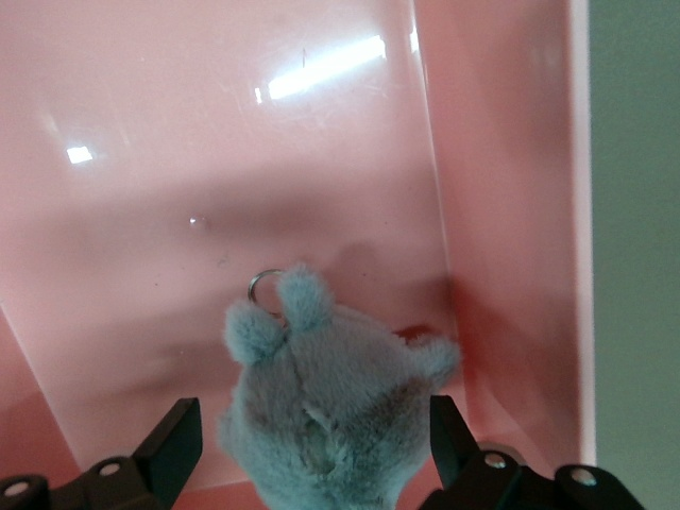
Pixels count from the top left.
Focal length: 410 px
(1) How far does the plush toy located at (x=324, y=424) sit from the gripper fingertips, in inches?
Solution: About 0.8 inches
